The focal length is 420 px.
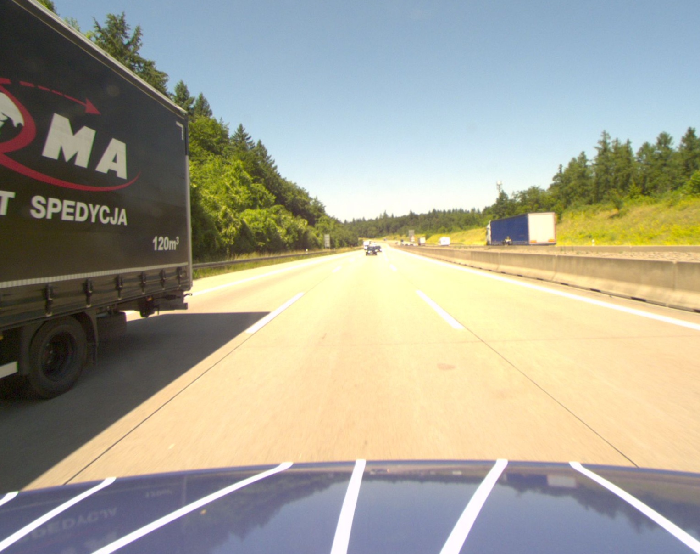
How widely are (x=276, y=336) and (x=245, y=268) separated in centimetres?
2375

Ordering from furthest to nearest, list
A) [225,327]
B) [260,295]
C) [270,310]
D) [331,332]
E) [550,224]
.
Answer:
1. [550,224]
2. [260,295]
3. [270,310]
4. [225,327]
5. [331,332]

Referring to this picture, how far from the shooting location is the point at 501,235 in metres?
47.9

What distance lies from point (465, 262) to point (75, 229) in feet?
86.3

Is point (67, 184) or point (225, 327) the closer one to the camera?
point (67, 184)

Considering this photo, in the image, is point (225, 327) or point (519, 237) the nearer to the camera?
point (225, 327)

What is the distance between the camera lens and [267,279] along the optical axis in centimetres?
2182

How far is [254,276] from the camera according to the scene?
2372cm

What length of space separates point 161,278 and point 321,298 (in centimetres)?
694

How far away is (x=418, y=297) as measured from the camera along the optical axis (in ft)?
41.9

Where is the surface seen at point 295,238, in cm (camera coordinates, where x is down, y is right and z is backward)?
(-649, -899, -6954)

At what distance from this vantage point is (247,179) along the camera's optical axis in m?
51.4

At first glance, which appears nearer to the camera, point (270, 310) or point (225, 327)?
point (225, 327)

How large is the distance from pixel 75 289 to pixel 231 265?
85.0 ft

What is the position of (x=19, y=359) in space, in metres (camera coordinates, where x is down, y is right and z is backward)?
(0.78, -3.14, -4.12)

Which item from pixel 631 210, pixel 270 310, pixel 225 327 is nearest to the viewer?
pixel 225 327

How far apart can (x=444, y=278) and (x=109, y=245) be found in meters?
15.9

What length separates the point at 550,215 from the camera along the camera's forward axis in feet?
119

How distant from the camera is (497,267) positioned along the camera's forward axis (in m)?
21.3

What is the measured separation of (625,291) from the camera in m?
10.7

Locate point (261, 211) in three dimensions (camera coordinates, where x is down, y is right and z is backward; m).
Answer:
(-8.02, -10.70, -50.54)

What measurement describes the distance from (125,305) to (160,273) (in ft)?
3.19

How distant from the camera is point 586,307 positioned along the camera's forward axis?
400 inches
